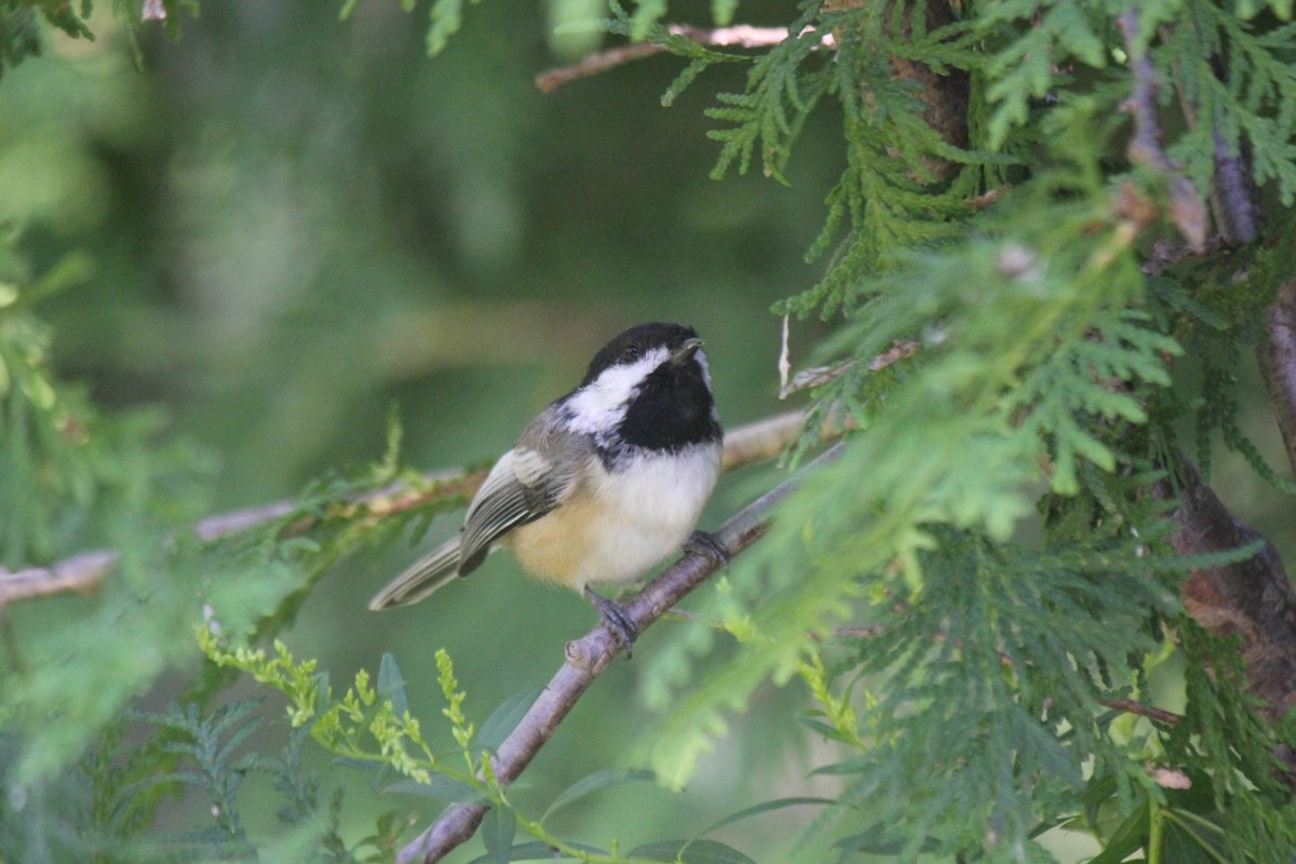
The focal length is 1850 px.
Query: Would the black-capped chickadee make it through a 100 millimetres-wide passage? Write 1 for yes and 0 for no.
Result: 1
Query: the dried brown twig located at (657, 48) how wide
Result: 7 millimetres
